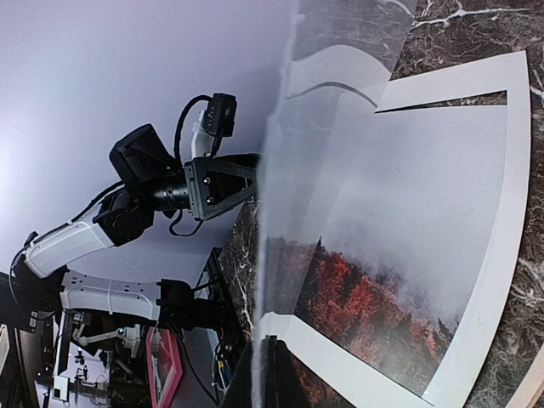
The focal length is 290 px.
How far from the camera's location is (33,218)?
565 millimetres

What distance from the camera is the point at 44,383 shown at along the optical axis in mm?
2193

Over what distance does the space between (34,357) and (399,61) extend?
17.265 ft

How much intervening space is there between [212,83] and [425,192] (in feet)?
1.62

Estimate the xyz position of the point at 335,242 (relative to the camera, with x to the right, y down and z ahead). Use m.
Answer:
(0.093, 0.050, 0.374)

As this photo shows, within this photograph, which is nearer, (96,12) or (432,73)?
(432,73)

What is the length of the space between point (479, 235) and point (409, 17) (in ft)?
1.14

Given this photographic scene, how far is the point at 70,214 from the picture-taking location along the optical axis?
59.9cm

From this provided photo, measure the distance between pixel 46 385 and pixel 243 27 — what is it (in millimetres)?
3785

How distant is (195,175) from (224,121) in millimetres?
91

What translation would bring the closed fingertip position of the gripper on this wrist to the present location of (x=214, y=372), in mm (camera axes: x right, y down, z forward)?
(-106, 305, 450)

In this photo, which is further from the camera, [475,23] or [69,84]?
[69,84]

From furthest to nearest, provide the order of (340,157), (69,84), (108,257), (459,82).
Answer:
(108,257), (69,84), (340,157), (459,82)

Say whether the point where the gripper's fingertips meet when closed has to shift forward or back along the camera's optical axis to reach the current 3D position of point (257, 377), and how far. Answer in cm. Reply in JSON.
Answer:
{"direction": "back", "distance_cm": 2.3}

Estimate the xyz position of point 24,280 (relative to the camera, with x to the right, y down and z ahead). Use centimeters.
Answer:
(-41.2, 13.1, 37.0)

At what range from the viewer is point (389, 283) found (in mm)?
280

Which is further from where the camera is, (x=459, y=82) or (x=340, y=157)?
(x=340, y=157)

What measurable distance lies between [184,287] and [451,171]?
0.50 meters

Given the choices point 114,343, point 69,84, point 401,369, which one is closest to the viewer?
point 401,369

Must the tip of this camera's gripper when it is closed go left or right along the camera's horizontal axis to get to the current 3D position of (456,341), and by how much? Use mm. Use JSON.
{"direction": "right", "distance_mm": 166}

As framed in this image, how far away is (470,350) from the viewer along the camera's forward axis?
0.588 ft

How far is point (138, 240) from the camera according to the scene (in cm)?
68.7

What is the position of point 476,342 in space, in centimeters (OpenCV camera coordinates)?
(17.5, 11.3, 17.8)

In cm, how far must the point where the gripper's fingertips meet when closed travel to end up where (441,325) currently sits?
20.6

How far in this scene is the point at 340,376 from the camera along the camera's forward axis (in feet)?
0.94

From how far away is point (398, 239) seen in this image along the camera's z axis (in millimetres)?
288

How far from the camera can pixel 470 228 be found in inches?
8.56
